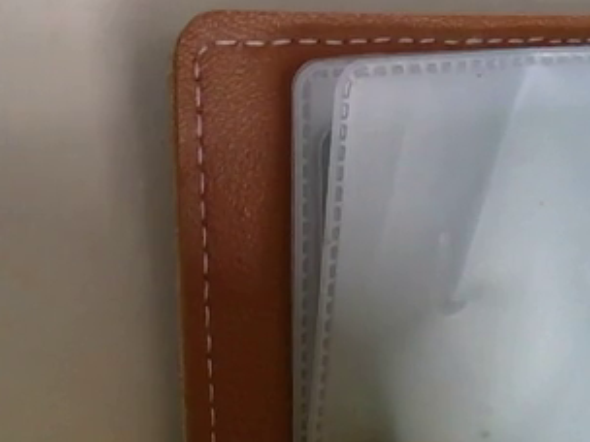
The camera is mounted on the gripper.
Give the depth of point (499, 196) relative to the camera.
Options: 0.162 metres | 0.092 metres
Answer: 0.092 metres
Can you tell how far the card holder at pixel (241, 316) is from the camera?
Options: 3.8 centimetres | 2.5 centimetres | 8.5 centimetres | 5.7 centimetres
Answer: 8.5 centimetres
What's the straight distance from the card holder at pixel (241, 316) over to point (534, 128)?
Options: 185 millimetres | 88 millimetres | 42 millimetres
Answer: 42 millimetres
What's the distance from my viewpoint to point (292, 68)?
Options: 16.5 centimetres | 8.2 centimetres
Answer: 8.2 centimetres
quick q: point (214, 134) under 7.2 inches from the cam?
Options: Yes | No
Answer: Yes
